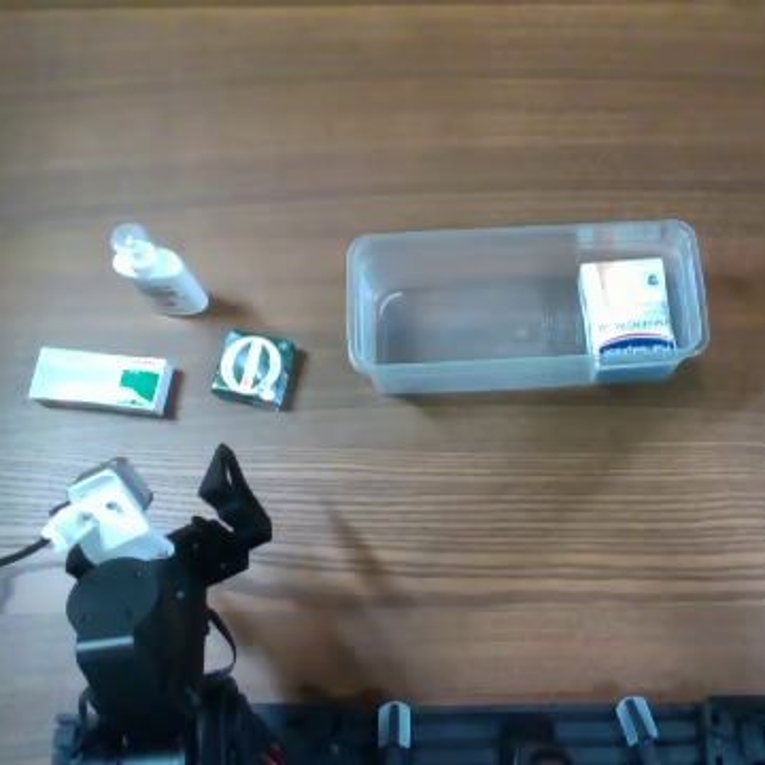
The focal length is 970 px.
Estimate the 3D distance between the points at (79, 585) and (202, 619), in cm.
10.8
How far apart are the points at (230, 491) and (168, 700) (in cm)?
15.7
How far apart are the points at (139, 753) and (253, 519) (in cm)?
18.8
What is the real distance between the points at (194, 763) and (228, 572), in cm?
16.5
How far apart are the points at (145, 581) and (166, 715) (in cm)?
9.6
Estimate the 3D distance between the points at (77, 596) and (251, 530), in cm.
16.0
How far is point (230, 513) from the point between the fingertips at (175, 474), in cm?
10.0
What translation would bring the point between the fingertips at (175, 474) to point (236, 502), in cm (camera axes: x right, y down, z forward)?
6.9, 1.4, -7.1
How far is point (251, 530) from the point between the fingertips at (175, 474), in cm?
10.1
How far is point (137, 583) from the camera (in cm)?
60.0
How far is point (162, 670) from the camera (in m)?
0.616
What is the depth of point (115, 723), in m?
0.626
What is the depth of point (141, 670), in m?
0.587
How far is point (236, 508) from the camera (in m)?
0.719
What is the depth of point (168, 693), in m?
0.609
